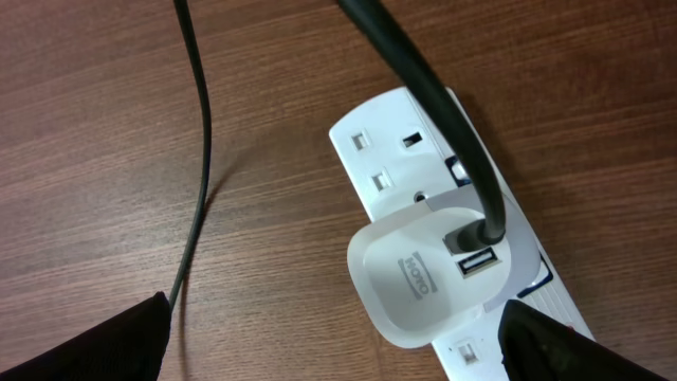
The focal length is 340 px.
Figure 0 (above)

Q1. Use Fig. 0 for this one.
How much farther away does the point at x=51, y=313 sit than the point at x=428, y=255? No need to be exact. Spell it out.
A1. Ten centimetres

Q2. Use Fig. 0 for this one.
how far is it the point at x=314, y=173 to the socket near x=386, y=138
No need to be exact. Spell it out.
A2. Five centimetres

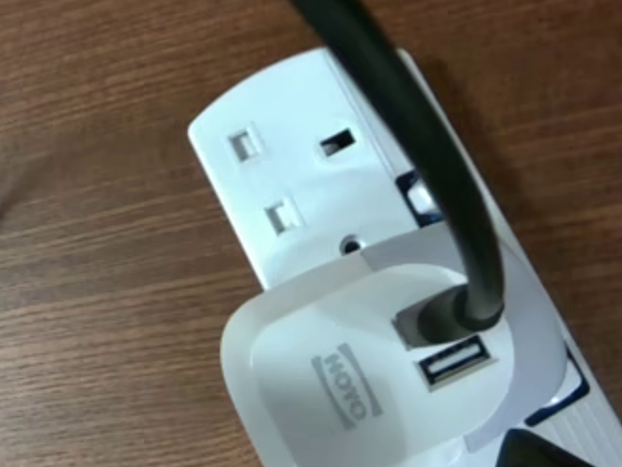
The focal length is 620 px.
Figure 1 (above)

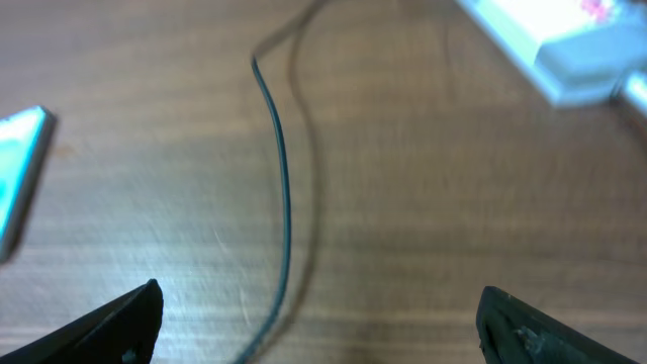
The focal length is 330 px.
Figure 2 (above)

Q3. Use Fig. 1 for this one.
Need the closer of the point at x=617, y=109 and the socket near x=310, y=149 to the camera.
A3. The socket near x=310, y=149

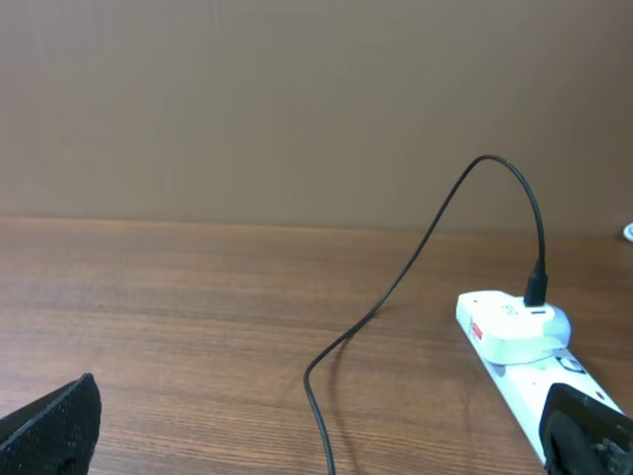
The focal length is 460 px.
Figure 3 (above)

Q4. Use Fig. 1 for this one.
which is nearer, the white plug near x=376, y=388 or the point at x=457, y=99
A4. The white plug near x=376, y=388

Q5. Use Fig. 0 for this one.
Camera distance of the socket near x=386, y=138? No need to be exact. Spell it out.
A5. Seventeen centimetres

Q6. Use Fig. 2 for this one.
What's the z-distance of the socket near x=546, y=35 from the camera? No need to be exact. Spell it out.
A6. Nineteen centimetres

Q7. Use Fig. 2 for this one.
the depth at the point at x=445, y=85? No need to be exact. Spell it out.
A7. Twenty-one centimetres

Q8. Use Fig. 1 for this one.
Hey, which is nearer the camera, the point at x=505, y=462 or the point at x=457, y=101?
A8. The point at x=505, y=462

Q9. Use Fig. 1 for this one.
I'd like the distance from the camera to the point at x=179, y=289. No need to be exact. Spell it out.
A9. Nineteen centimetres

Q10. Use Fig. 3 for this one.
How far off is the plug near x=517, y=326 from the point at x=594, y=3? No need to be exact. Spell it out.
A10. Thirty-nine centimetres

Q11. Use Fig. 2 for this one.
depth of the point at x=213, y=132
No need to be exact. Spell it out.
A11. Twenty-three centimetres

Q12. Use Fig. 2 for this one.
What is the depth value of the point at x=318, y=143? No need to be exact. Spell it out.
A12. Twenty-one centimetres

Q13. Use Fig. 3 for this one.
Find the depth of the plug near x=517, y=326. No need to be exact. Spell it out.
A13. Thirty-three centimetres

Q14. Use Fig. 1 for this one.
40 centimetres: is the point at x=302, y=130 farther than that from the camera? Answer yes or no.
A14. No

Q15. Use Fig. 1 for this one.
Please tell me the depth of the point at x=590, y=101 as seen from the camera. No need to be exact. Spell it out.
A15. Twenty centimetres

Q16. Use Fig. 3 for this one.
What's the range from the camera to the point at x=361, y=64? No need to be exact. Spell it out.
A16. Fifty-five centimetres

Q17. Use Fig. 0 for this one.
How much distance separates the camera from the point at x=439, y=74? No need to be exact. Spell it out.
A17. Nineteen centimetres

